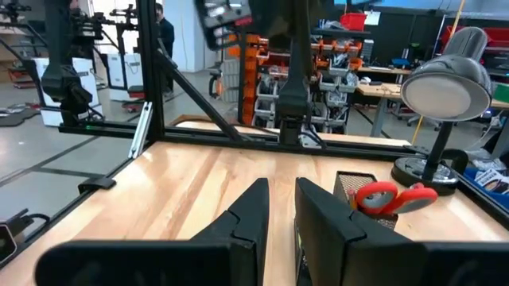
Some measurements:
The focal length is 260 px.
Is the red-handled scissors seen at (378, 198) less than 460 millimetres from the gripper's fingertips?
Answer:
Yes.
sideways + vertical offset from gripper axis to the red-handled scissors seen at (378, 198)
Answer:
Right by 115 millimetres / down by 88 millimetres.
